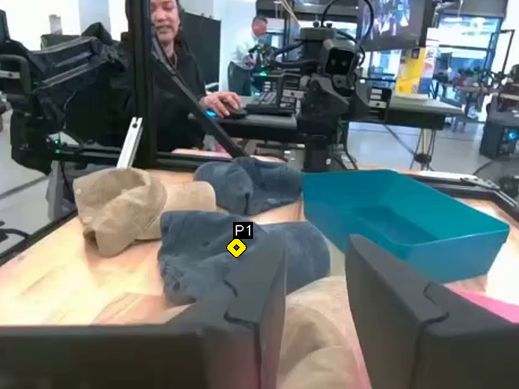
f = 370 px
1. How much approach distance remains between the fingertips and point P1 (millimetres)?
271 mm
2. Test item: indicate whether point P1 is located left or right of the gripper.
Left
